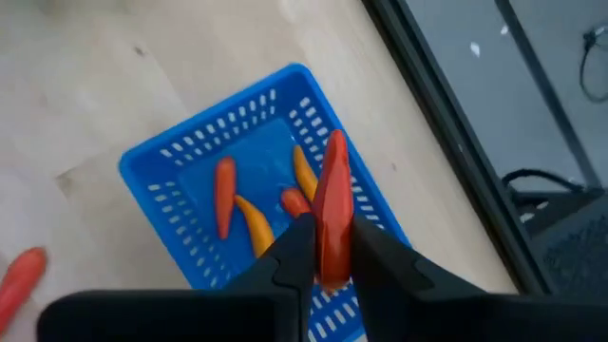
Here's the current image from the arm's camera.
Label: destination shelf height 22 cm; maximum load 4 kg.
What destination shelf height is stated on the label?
The label states a destination shelf height of 22 cm.
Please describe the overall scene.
A dark gripper holds a red, elongated object above a blue perforated basket. Several red and yellow-orange elongated objects lie inside the basket, and another red one lies outside it to the left. Dark equipment and a cable are visible on the right.
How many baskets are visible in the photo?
One basket.
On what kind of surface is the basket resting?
A pale, wood-like surface.
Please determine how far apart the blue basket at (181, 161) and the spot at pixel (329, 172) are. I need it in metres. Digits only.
0.127
